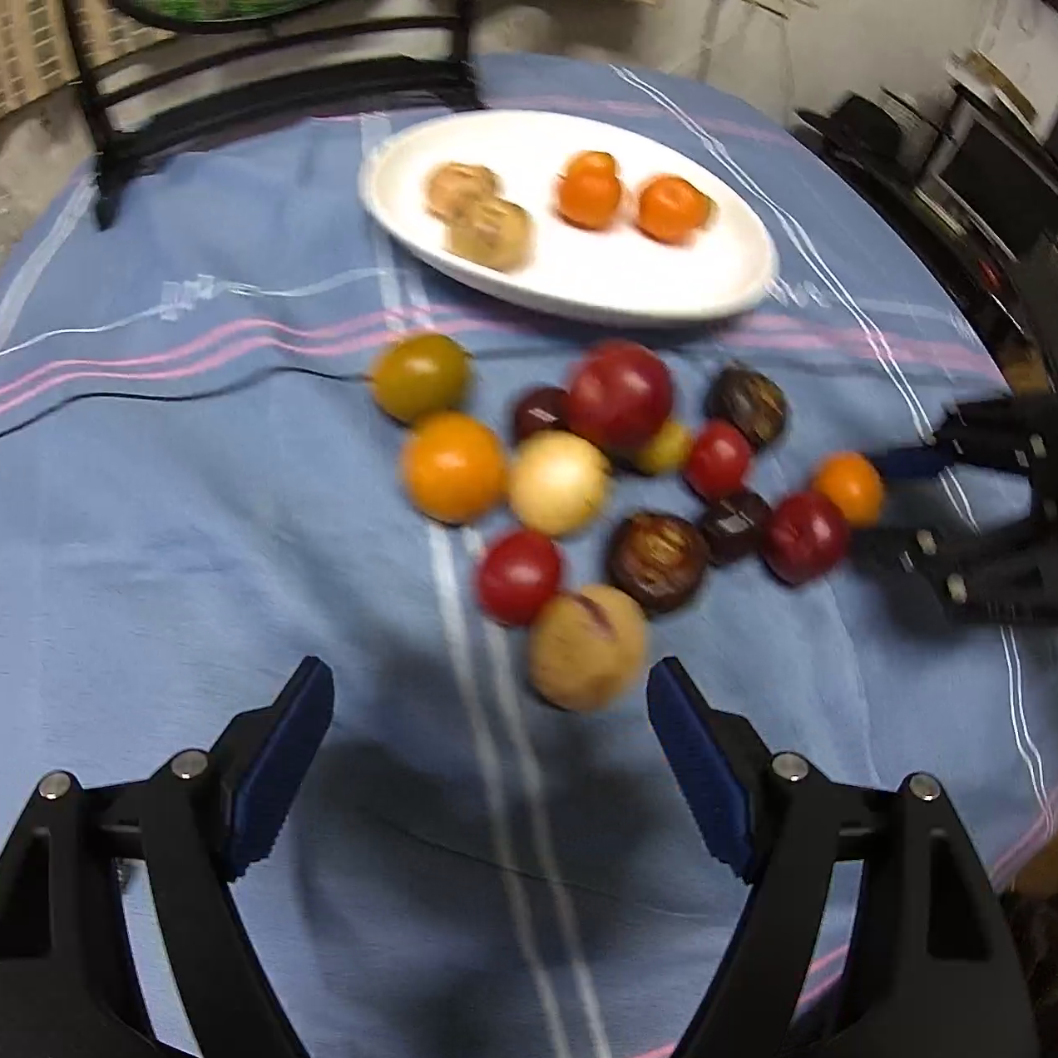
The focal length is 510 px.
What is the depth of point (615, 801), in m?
0.15
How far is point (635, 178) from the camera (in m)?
0.30
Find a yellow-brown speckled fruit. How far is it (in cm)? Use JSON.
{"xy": [587, 640], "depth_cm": 14.7}
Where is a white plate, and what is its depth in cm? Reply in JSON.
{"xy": [620, 279], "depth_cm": 25.6}
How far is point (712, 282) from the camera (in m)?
0.26
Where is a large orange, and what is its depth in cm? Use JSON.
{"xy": [453, 463], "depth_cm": 17.2}
